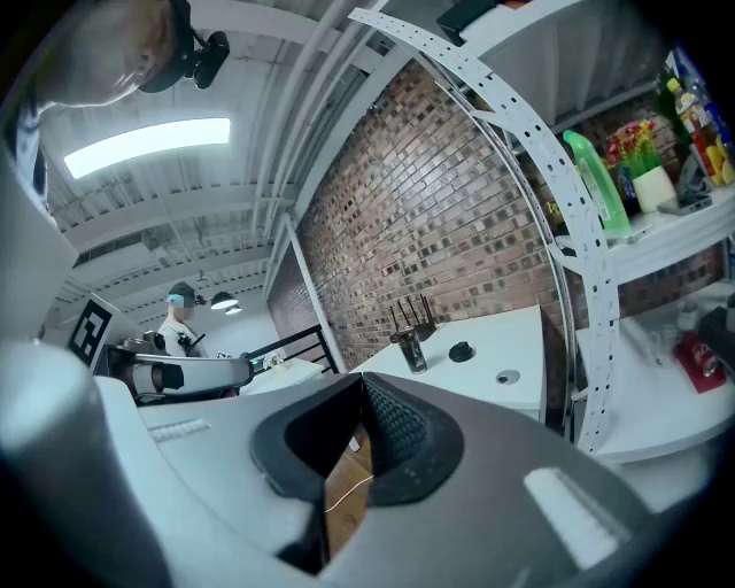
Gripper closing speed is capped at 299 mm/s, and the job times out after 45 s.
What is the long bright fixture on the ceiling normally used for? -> It is normally used to light up the room.
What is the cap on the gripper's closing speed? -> 299 mm/s
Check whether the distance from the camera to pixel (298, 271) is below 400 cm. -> Yes
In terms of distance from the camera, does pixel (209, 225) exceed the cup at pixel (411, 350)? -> Yes
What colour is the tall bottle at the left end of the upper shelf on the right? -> The bottle is green.
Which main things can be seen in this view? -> A gripper, a brick wall, white tables, a metal shelf holding bottles and other items, a ceiling light and people wearing headgear are in view.
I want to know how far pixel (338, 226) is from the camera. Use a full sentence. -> By my estimate, pixel (338, 226) is 155.0 cm from the camera.
